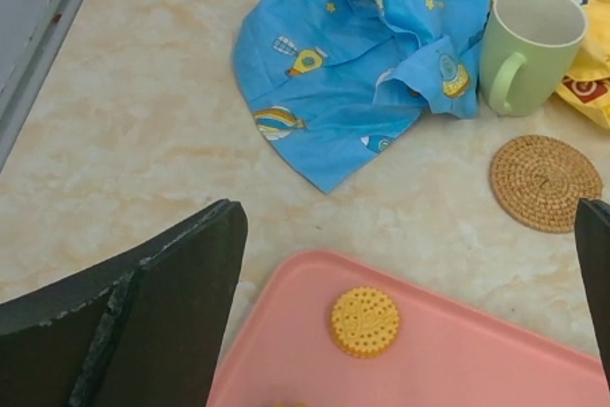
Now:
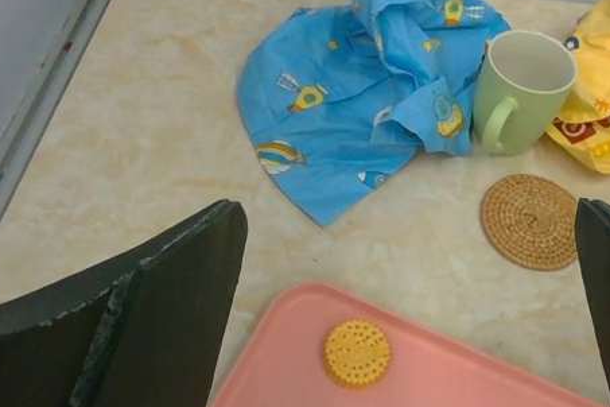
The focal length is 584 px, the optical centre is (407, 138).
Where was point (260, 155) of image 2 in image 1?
[258, 122]
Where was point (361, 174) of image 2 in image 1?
[364, 139]
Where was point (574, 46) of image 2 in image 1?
[583, 1]
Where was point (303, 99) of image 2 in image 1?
[302, 62]
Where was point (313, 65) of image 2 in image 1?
[310, 28]
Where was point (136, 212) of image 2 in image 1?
[131, 182]
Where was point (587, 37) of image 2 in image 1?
out of view
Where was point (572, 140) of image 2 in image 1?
[583, 99]
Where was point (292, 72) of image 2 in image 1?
[290, 35]
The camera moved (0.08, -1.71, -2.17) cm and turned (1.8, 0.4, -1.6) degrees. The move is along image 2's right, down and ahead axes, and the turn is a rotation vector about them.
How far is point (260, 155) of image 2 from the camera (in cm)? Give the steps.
Same point in image 1: (258, 122)
Lens distortion: small
Without the rotation = (258, 122) rotated by (-1.8, -0.4, 1.6) degrees = (254, 136)
Disparity in y = 136 - 155 = -19 px
Pixels from centre = 136 - 138 = -2 px
Depth = (focal length * move down - pixels from centre * move ahead) / disparity = (584 * (-1.71) - (-2) * (-2.17)) / (-19) = (-998.64 - 4.34) / (-19) = -1002.98 / (-19) = 52.8 cm
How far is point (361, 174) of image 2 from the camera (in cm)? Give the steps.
Same point in image 1: (364, 139)
Lens distortion: small
Without the rotation = (364, 139) rotated by (-1.8, -0.4, 1.6) degrees = (360, 156)
Disparity in y = 156 - 174 = -18 px
Pixels from centre = 156 - 138 = 18 px
Depth = (focal length * move down - pixels from centre * move ahead) / disparity = (584 * (-1.71) - 18 * (-2.17)) / (-18) = (-998.64 - (-39.06)) / (-18) = -959.58 / (-18) = 53.3 cm
